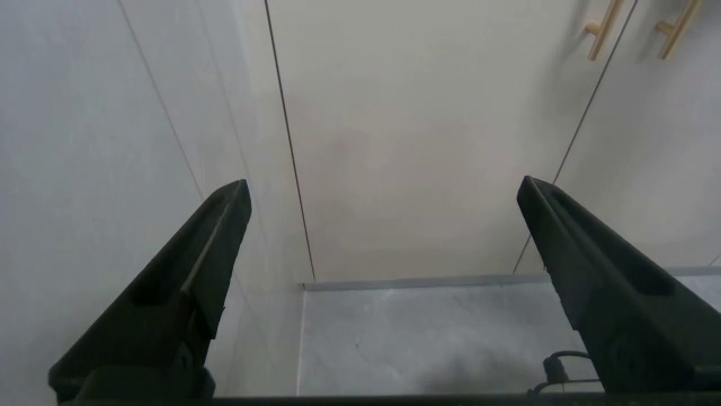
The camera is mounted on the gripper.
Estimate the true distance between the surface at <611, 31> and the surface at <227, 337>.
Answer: ~50.6 centimetres
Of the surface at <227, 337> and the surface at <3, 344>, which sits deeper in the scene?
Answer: the surface at <227, 337>
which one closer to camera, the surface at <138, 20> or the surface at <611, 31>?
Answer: the surface at <138, 20>
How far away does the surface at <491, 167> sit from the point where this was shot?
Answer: ~52.7 centimetres
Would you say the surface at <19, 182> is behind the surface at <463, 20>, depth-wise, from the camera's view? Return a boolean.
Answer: false
